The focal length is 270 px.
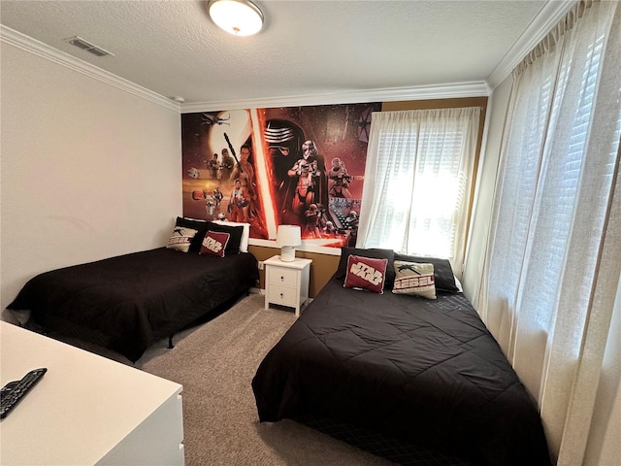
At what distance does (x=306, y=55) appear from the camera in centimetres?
210

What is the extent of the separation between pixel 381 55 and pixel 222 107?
2.10 m

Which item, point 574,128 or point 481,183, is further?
point 481,183

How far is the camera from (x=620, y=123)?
95 cm

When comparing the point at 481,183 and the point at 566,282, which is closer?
the point at 566,282

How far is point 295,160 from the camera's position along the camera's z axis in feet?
10.4

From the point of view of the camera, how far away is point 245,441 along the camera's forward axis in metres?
1.51

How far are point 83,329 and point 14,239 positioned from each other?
0.96 metres

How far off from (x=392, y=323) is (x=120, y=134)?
3.26 metres

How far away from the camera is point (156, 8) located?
5.33 ft

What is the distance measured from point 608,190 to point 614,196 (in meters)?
0.04

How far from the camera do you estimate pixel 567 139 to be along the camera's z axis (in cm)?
126

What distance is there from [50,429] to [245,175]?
9.75ft

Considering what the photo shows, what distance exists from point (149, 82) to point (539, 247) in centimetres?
357

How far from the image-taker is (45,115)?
7.48 feet

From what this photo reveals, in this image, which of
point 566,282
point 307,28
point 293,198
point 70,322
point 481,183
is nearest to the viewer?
point 566,282

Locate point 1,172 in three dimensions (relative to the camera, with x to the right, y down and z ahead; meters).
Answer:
(-2.37, -0.47, 2.07)

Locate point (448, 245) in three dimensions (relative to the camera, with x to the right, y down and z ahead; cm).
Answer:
(138, 12, 269)

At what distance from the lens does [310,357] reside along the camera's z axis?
1470 mm

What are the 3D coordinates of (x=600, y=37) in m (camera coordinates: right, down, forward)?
(1.21, -0.81, 1.12)

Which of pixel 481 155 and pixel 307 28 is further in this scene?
pixel 481 155

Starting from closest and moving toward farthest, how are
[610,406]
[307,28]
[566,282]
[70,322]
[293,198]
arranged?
[610,406] → [566,282] → [307,28] → [70,322] → [293,198]

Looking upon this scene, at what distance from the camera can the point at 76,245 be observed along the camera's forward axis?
257 centimetres
